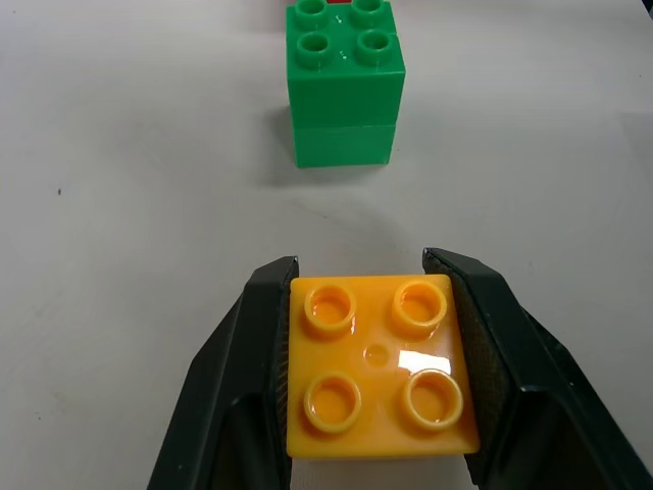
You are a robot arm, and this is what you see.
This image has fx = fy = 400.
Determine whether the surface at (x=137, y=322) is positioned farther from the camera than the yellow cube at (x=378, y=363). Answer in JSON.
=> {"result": true}
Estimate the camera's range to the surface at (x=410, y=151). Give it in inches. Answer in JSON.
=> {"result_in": 5.2}
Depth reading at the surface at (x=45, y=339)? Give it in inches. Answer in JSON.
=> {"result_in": 4.1}
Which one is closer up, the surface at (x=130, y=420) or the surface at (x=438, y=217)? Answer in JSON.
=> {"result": "surface at (x=130, y=420)"}
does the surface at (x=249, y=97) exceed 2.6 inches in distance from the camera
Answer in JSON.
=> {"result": true}
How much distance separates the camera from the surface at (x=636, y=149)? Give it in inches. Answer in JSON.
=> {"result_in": 5.2}
